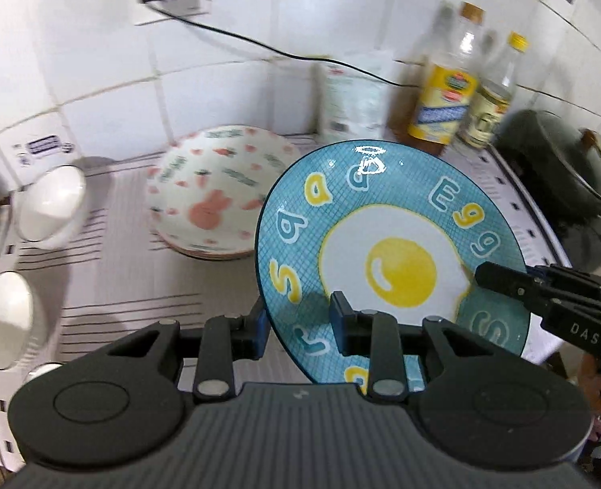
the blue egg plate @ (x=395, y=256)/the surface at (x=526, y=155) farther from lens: The surface at (x=526, y=155)
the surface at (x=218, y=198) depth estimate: 36.0 centimeters
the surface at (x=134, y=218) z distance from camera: 35.9 centimeters
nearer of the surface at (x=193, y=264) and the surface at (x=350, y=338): The surface at (x=350, y=338)
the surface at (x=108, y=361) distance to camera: 6.4 centimeters
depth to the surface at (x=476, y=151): 44.1 centimeters
